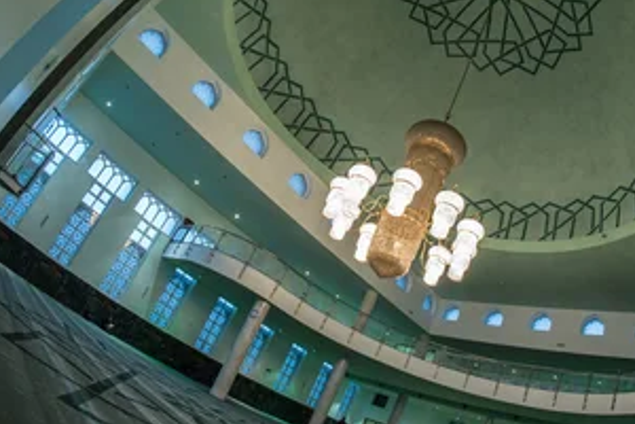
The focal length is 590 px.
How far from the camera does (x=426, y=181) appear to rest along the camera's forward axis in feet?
36.3

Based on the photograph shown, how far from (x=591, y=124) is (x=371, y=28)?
7.37 m

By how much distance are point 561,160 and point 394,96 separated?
5768 millimetres

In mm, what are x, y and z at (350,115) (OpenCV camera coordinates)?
(1167, -3215, 19570)

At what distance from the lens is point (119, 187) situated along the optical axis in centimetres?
1781

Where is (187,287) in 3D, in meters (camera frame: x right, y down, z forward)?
(-4.07, 2.38, 19.76)

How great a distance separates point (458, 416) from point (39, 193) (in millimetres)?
16290

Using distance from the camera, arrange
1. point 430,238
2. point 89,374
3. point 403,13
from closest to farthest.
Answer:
point 89,374 → point 430,238 → point 403,13

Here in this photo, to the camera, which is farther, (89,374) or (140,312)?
(140,312)

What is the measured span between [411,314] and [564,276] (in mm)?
5574

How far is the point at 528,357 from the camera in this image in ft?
64.6

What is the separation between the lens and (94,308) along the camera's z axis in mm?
17050

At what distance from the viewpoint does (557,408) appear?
1379 centimetres

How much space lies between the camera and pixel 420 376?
16.7 metres

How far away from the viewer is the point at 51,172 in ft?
54.0

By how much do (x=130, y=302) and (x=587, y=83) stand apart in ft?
48.7

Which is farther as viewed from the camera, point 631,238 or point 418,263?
point 418,263

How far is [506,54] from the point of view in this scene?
699 inches

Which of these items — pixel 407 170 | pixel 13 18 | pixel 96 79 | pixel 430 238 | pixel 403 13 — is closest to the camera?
pixel 13 18

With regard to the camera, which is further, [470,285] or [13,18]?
[470,285]

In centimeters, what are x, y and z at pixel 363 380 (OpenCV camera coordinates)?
(175, 605, 2164)

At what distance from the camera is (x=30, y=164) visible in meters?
13.0

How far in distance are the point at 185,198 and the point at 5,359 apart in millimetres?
16090
